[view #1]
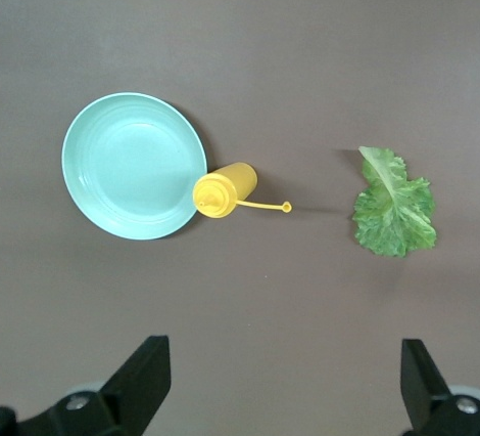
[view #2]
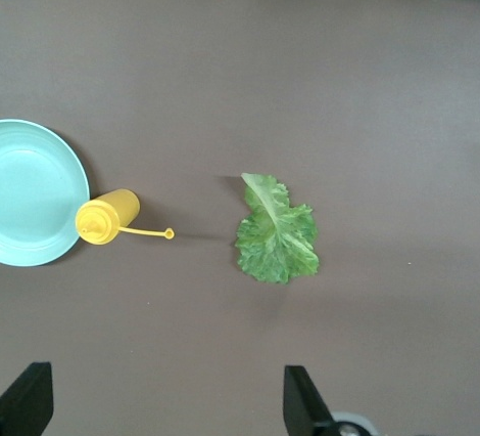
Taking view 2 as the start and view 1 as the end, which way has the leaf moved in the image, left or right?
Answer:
right
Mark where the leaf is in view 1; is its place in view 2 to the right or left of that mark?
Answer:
left
